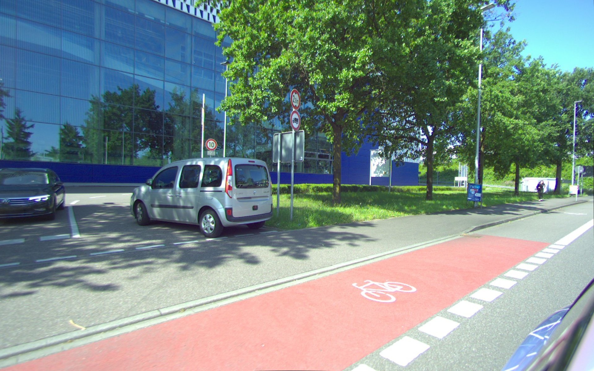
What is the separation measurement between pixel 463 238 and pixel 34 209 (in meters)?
11.5

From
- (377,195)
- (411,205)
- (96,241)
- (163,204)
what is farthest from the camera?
(377,195)

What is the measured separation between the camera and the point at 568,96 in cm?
3580

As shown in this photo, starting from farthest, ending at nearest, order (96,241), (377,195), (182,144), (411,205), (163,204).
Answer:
1. (182,144)
2. (377,195)
3. (411,205)
4. (163,204)
5. (96,241)

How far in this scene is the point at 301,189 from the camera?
73.9 ft

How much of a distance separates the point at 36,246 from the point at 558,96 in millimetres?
45515

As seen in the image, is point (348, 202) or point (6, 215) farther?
point (348, 202)

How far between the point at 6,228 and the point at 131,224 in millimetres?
2798

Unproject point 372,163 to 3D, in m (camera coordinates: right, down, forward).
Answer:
(7.87, -1.79, 30.53)

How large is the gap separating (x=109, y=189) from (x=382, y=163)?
23.5m

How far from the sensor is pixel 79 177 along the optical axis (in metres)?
25.6

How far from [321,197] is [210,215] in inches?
532

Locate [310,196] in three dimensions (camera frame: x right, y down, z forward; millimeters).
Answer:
(1144, 911, 19889)

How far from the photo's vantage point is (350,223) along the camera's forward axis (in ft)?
30.3

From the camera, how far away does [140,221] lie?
8.27m

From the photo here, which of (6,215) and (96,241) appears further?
(6,215)

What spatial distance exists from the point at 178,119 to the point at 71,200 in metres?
34.1

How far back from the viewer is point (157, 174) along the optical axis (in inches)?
314

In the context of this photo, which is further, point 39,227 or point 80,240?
point 39,227

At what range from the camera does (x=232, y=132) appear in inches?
2383

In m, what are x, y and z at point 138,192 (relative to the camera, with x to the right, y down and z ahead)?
(-4.19, 0.26, 8.32)

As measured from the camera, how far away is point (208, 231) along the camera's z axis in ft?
22.3

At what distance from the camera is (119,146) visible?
41465mm
